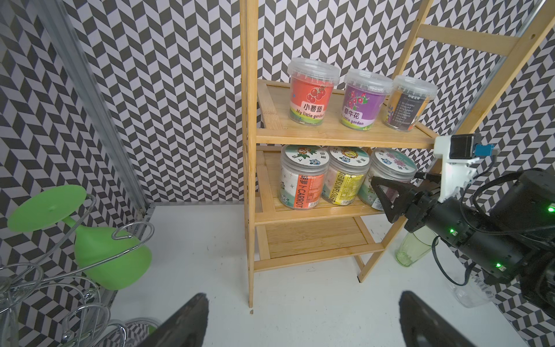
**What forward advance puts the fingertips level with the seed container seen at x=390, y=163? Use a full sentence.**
The gripper's remaining advance to be level with the seed container seen at x=390, y=163 is 27.1 centimeters.

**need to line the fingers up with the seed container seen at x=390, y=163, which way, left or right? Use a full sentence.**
To center on the seed container seen at x=390, y=163, the arm must translate right.

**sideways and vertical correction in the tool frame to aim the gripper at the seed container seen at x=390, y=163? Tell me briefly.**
Move 17.4 centimeters right and 3.7 centimeters down.

